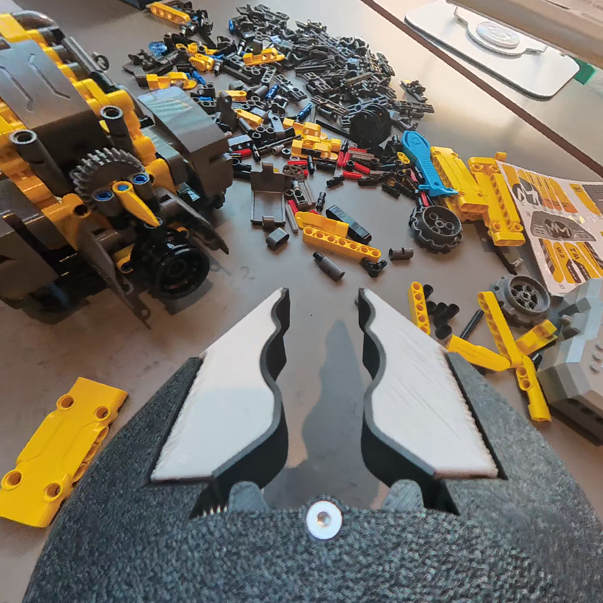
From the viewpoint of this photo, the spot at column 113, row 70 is 29.5 cm away.
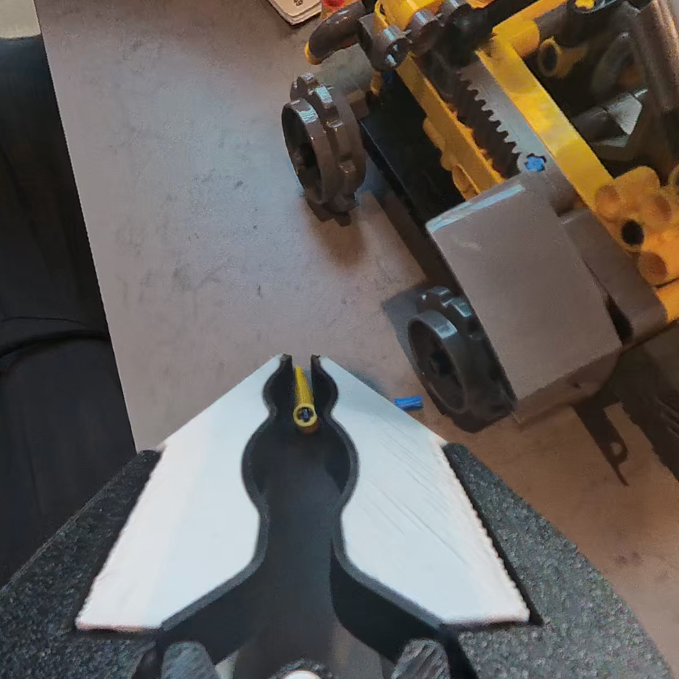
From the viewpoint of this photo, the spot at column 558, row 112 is 11.6 cm away.
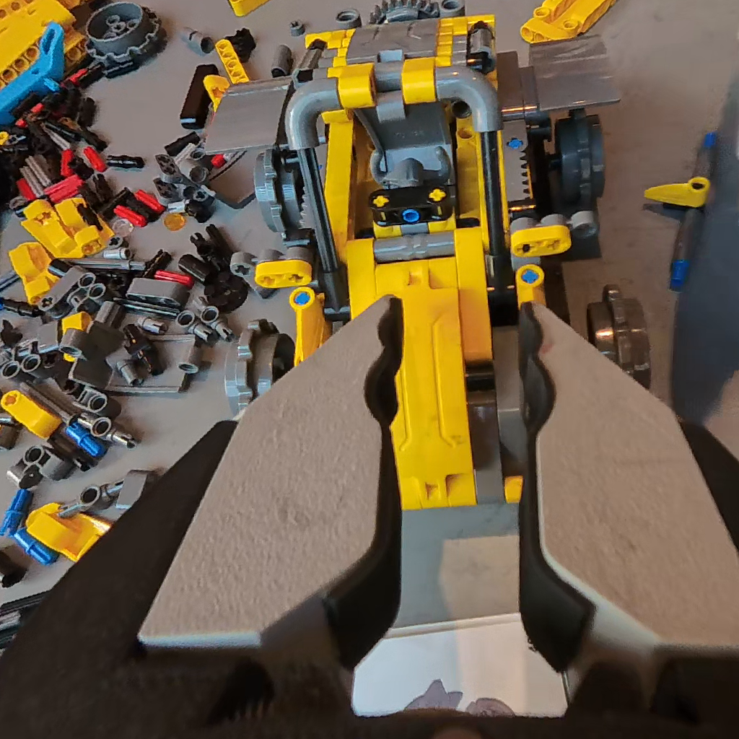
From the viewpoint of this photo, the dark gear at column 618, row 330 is 15.8 cm away.
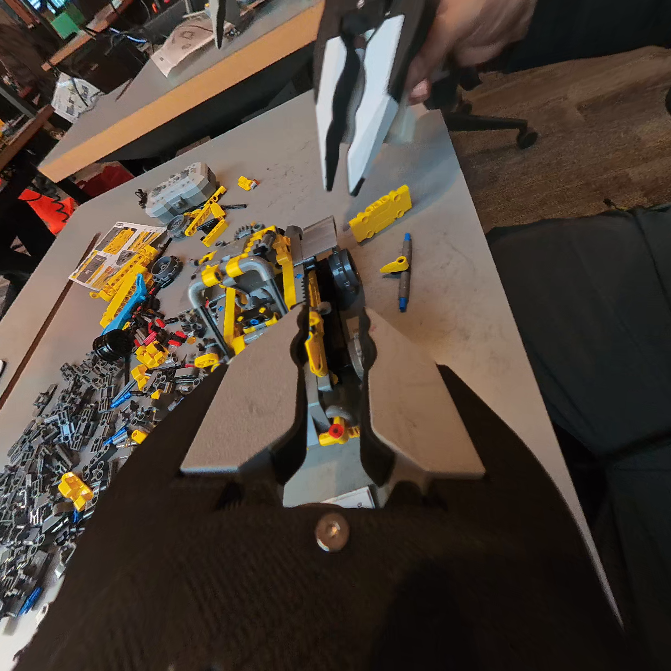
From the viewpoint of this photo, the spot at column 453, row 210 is 23.6 cm away.
